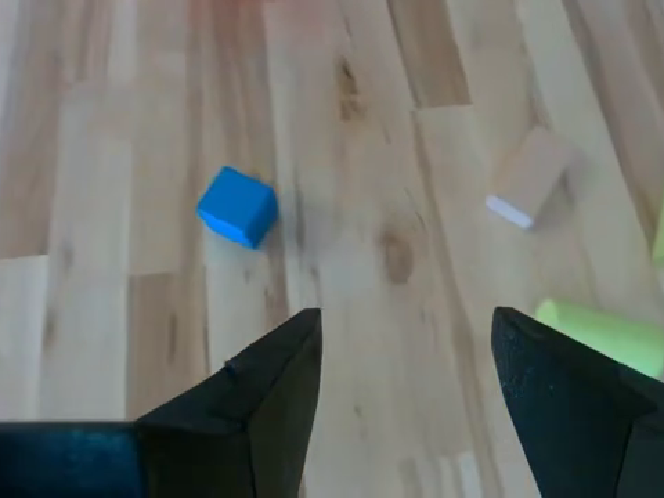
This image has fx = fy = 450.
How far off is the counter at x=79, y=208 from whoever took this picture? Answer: The camera is 277 millimeters from the counter at x=79, y=208.
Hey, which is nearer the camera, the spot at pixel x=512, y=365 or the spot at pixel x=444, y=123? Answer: The spot at pixel x=512, y=365, I think.
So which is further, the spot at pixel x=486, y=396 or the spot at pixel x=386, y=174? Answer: Looks like the spot at pixel x=386, y=174.
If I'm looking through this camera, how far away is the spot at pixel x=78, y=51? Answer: 315 millimeters or so.
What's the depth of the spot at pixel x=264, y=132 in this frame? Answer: Its depth is about 291 millimeters.
